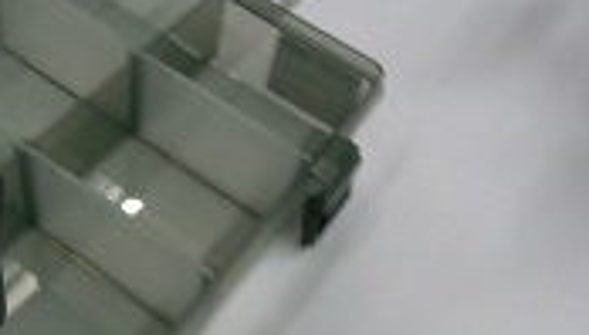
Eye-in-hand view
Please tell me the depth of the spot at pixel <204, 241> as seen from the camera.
23.8 cm

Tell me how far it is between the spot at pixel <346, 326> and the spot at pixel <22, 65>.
14.7 cm

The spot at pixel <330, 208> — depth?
23.3 cm

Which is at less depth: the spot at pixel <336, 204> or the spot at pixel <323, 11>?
The spot at pixel <336, 204>

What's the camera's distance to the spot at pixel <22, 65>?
26.3 cm

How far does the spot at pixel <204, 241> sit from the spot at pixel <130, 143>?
4.5 cm

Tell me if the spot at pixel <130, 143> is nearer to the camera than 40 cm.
Yes

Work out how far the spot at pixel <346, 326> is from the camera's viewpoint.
23.2 cm

